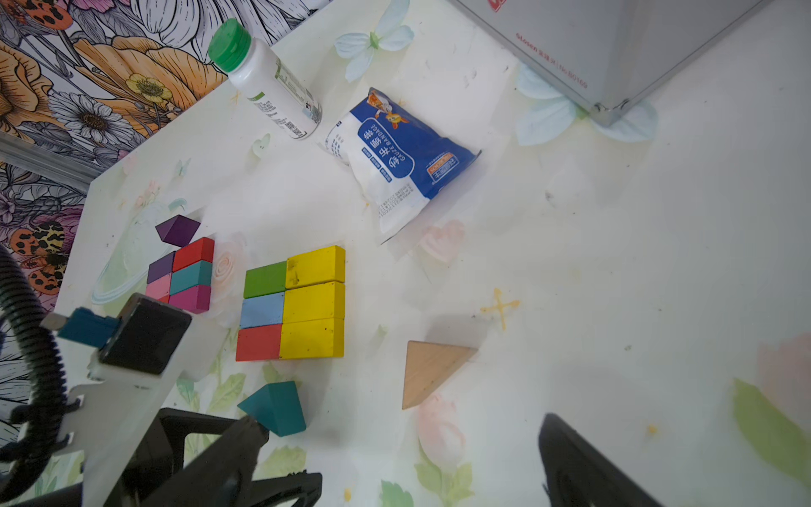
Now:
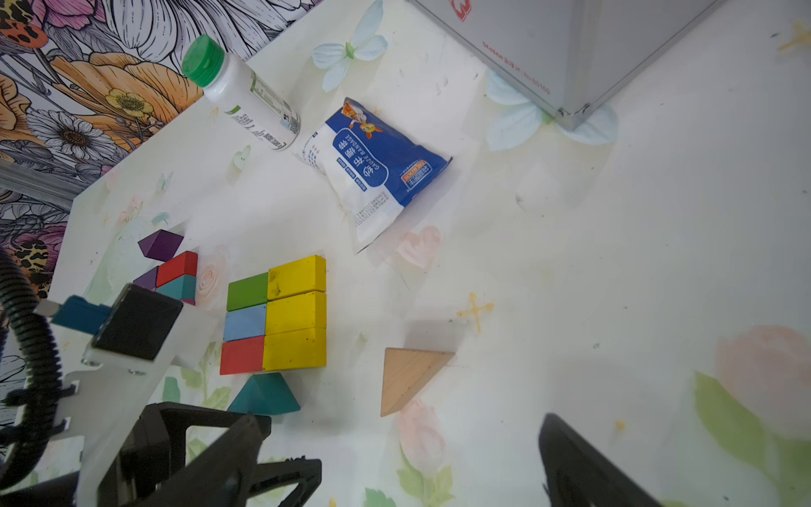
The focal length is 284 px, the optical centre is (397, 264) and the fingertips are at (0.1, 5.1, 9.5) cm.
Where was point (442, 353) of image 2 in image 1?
[467, 348]
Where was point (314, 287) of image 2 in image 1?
[333, 277]
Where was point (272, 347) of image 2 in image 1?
[289, 336]
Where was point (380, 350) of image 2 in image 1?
[401, 343]
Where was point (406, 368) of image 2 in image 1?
[428, 362]
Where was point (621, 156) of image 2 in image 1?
[659, 154]
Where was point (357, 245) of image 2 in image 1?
[379, 236]
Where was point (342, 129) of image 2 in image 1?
[368, 119]
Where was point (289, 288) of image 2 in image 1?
[308, 277]
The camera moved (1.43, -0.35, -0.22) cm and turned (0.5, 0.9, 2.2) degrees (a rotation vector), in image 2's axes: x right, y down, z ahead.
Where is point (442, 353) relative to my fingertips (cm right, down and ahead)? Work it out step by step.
In image 1: (467, 348)
Lens distortion: small
Corrected for the turn = (467, 348) rotated by (-0.5, -0.9, -2.2) degrees = (466, 348)
Shift in x = 466 − 442 = 24 px
Pixels from centre = 466 − 397 = 69 px
Depth = (focal length × move right − pixels from centre × move ahead) / shift = (284 × 1.43 − 69 × (-0.22)) / 24 = (406.12 − (-15.18)) / 24 = 421.3 / 24 = 17.6 cm
Right of the camera ≈ 2.8 cm
Down from the camera ≈ 5.1 cm
From the fingertips = (right, down, depth) − fingertips = (2.8, 5.1, 17.6) − (0.1, 5.1, 9.5) = (2.7, 0.0, 8.1) cm
If I closed now, would that point be between the fingertips? no
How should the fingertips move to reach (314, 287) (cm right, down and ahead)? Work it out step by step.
In image 1: (333, 277)
Lens distortion: small
Corrected for the turn = (333, 277) rotated by (-0.5, -0.9, -2.2) degrees = (329, 282)
Shift in x = 329 − 314 = 15 px
Pixels from centre = 329 − 397 = -68 px
Depth = (focal length × move right − pixels from centre × move ahead) / shift = (284 × 1.43 − (-68) × (-0.22)) / 15 = (406.12 − 14.96) / 15 = 391.16 / 15 = 26.1 cm
Right of the camera ≈ -7.7 cm
Down from the camera ≈ 1.9 cm
From the fingertips = (right, down, depth) − fingertips = (-7.7, 1.9, 26.1) − (0.1, 5.1, 9.5) = (-7.8, -3.2, 16.6) cm
If I closed now, would that point be between the fingertips? no
